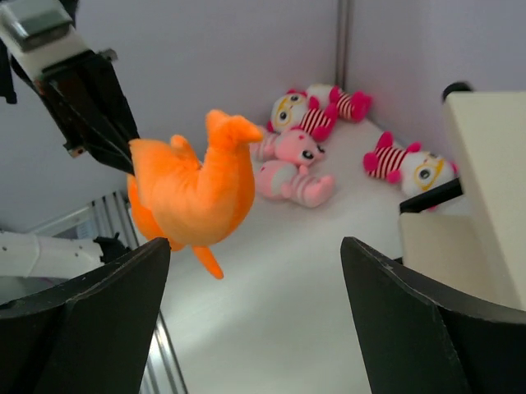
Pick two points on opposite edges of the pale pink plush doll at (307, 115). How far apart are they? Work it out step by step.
Real span ~ 17.9 cm
Edges: (272, 108), (336, 122)
Span in the image = sqrt((336 - 272)**2 + (122 - 108)**2) = 66 px
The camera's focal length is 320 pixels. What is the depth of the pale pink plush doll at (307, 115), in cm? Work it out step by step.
Distance = focal length * real span / span in the image = 320 * 17.9 / 66 = 86.8 cm
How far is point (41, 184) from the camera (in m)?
0.762
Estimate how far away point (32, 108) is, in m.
0.643
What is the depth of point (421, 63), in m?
0.701
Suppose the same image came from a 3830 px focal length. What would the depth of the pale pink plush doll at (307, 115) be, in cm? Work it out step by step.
Distance = focal length * real span / span in the image = 3830 * 17.9 / 66 = 1038.7 cm
